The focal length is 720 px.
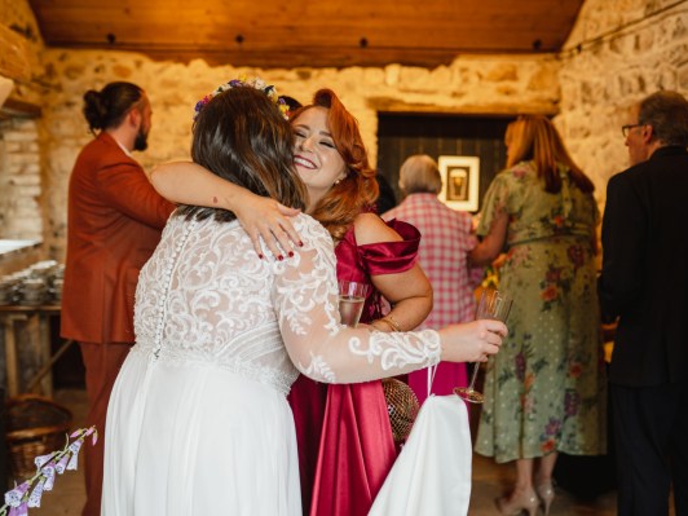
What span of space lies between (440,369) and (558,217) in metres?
1.09

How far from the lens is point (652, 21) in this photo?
14.2 ft

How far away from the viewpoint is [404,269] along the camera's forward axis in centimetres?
205

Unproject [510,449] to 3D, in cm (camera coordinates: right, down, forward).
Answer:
(79, 91, 346)

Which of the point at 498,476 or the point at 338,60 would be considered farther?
the point at 338,60

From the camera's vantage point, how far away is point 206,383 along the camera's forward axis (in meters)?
1.48

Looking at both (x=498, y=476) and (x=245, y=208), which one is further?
(x=498, y=476)

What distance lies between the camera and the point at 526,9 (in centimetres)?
522

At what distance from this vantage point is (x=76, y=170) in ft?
9.89

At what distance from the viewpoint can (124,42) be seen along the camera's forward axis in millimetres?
5361

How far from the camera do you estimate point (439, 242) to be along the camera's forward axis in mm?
3860

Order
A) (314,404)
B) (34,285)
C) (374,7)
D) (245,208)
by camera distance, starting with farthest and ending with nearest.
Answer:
(374,7) > (34,285) > (314,404) > (245,208)

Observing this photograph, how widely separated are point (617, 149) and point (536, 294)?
1.88 meters

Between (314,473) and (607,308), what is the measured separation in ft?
4.86

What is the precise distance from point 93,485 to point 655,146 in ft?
8.35

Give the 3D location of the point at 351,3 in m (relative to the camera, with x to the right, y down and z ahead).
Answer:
(0.05, -1.80, 5.11)

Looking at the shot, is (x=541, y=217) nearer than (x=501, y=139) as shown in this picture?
Yes

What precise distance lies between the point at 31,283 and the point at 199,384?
130 inches

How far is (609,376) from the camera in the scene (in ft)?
9.23

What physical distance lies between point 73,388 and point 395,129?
319 centimetres

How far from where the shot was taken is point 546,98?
18.5 feet

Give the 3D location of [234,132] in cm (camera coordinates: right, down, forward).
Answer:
(-23, -26, 150)

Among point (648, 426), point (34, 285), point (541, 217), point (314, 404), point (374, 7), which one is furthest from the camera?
point (374, 7)
